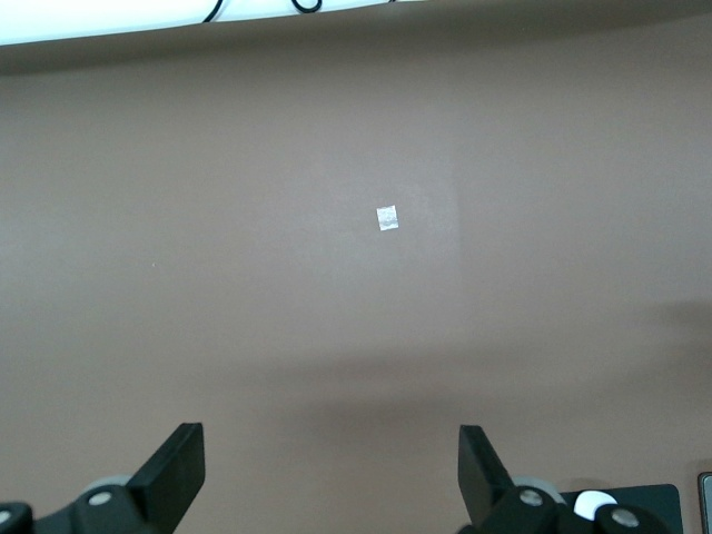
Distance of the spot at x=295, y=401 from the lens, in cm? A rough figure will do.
57 centimetres
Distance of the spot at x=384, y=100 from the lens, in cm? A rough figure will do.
56 centimetres
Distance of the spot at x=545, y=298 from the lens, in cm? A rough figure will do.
55 centimetres
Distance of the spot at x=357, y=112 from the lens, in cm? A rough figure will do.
56 centimetres
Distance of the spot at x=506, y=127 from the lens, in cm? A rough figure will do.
55 centimetres
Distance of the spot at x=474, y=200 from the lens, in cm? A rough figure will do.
56 centimetres
